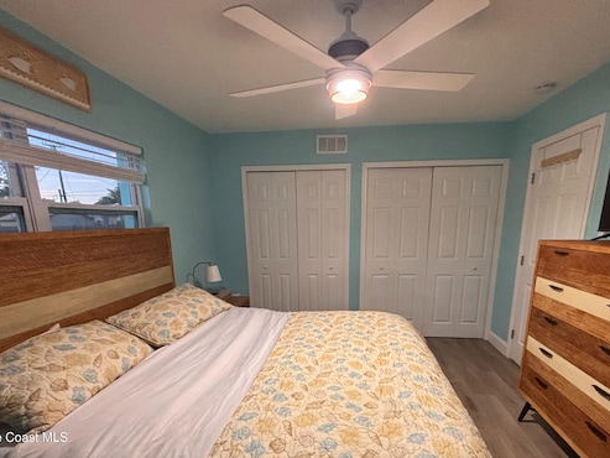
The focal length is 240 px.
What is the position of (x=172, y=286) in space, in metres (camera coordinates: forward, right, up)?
(2.13, -1.09, -0.49)

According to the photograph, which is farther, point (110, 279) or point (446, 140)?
point (446, 140)

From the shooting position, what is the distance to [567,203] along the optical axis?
1.68 metres

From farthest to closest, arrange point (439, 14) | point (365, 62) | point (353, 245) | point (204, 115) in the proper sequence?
point (353, 245), point (204, 115), point (365, 62), point (439, 14)

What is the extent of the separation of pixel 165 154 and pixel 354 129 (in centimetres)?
184

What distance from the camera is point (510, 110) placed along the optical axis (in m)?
2.08

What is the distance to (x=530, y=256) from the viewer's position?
2.05 m

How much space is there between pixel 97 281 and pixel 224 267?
156 centimetres

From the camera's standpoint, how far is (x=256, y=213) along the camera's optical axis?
9.57ft

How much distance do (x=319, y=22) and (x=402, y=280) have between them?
96.6 inches

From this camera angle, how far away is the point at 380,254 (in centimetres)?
272

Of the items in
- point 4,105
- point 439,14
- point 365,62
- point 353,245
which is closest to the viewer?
point 439,14

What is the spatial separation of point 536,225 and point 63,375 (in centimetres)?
316

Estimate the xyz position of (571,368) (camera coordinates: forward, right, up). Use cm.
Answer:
(118, 139, -72)

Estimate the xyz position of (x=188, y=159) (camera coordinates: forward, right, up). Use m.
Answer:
(2.50, -1.13, 0.69)

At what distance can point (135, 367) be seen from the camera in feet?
4.06

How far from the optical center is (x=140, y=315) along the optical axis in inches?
59.8

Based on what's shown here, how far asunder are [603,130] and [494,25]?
1.05 m

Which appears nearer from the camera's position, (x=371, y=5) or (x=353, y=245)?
(x=371, y=5)

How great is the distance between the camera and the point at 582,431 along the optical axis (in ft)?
3.67

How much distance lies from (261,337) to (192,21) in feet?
5.60

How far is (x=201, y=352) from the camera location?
136 cm

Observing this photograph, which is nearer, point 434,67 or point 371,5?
point 371,5
